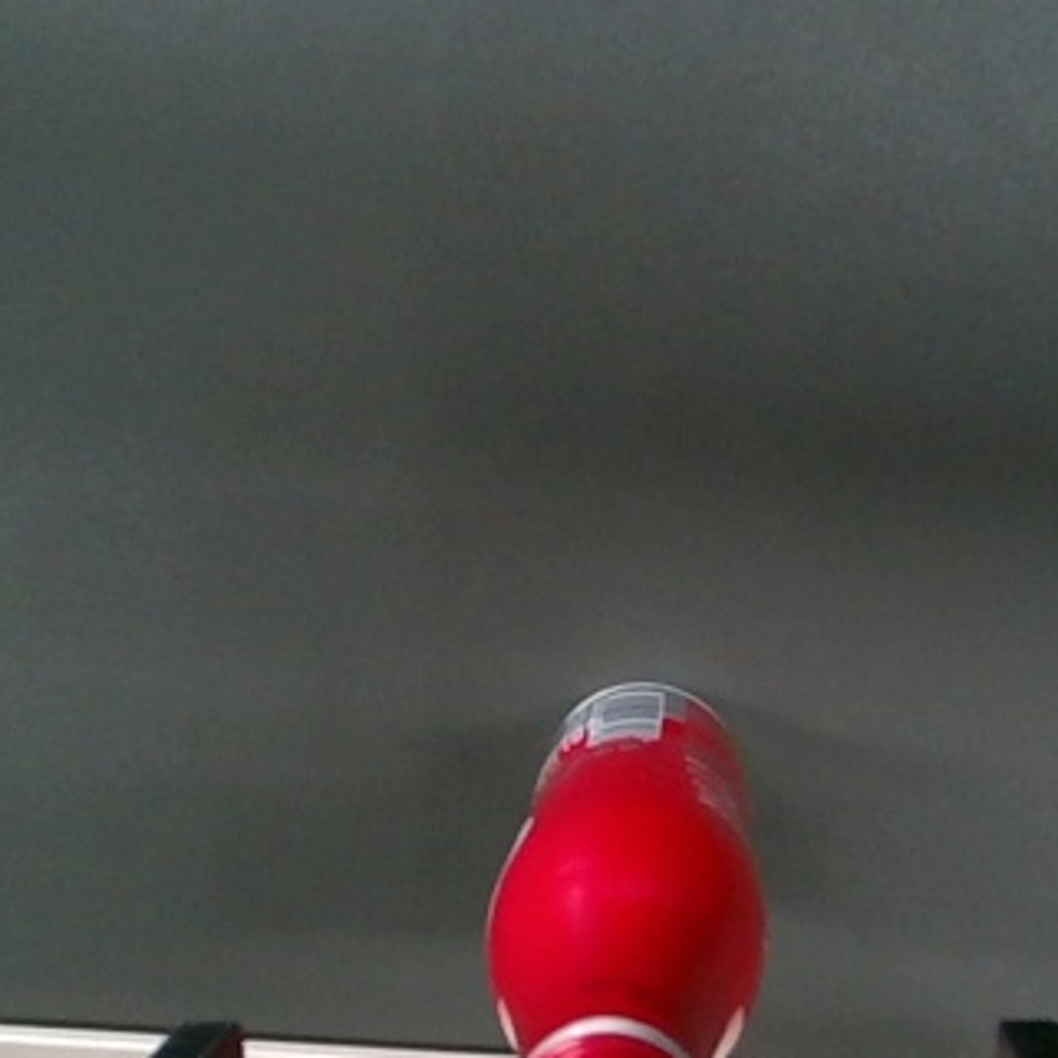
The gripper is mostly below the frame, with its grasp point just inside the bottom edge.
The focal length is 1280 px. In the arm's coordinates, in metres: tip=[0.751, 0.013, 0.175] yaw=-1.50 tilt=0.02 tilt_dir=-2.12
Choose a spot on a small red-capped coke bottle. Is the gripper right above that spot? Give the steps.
Small red-capped coke bottle: at (624, 911)
Where the gripper would land: (623, 901)
Gap right in the picture ≈ 0.000 m
Gap up in the picture ≈ -0.002 m
Picture right, in the arm's axes = (cos(yaw), sin(yaw)) = (cos(-1.50), sin(-1.50)) = (0.071, -0.997)
Picture up, in the arm's axes = (-sin(yaw), cos(yaw)) = (0.997, 0.071)
Move = gap right · picture right + gap up · picture up = 0.000 · (0.071, -0.997) + (-0.002) · (0.997, 0.071) = (-0.002, 0.000) m
Goal = tip + move = (0.751, 0.013) + (-0.002, 0.000) = (0.749, 0.013) m
Length of the move = √((-0.002)² + 0.000²) = 0.002 m
Lined up (within 0.02 m)? 0.002 < 0.02, so yes
